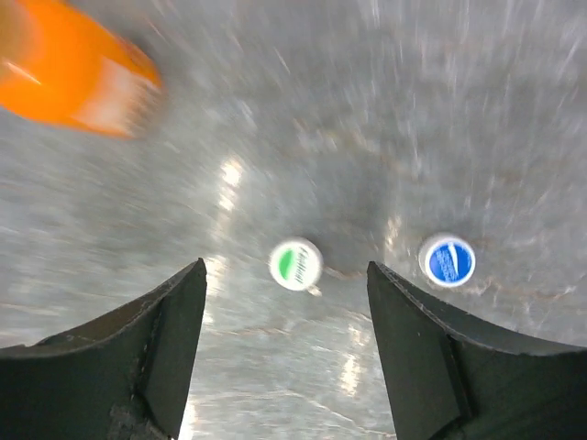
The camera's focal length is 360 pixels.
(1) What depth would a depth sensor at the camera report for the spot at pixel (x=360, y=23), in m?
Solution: Approximately 0.218 meters
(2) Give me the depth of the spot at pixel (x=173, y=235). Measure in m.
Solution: Approximately 0.249 meters
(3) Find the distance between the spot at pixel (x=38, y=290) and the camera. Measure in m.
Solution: Approximately 0.268 meters
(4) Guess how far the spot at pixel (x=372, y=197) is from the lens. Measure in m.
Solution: Approximately 0.228 meters
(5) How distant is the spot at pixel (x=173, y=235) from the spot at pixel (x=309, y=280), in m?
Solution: Approximately 0.100 meters
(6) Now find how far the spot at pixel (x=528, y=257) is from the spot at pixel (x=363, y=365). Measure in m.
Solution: Approximately 0.125 meters
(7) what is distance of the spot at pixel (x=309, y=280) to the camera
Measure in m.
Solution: Approximately 0.227 meters
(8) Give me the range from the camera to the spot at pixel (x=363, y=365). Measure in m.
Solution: Approximately 0.240 meters
